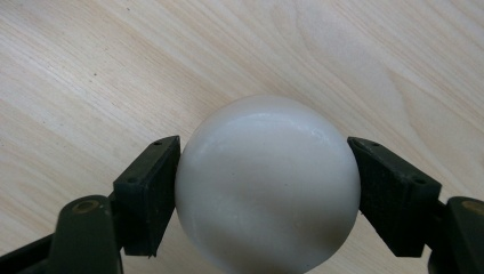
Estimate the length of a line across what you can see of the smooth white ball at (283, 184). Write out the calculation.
Real span ≈ 5.5 cm
Opposite edges: (176, 184), (359, 184)
Span in pixels = 359 - 176 = 183 px
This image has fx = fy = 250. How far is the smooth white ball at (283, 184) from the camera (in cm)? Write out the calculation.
Distance from the camera = focal length * real span / span in pixels = 250 * 5.5 / 183 = 7.5 cm
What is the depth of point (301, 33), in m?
0.142
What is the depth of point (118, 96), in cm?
14.8
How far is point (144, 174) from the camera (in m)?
0.067
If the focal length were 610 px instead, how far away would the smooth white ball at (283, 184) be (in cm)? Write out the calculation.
Distance from the camera = focal length * real span / span in pixels = 610 * 5.5 / 183 = 18.3 cm
